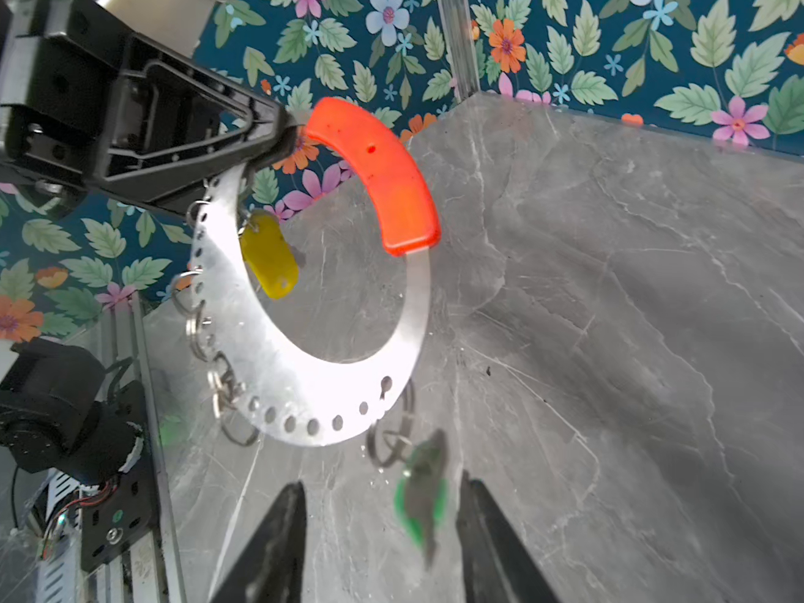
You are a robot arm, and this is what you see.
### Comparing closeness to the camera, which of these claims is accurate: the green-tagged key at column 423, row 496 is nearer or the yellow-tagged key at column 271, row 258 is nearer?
the yellow-tagged key is nearer

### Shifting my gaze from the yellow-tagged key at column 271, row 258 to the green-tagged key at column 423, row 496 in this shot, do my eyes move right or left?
right

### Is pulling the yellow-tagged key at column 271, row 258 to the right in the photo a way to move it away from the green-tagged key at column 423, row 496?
no

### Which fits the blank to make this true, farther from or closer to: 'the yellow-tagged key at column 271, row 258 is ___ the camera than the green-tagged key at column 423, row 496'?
closer to

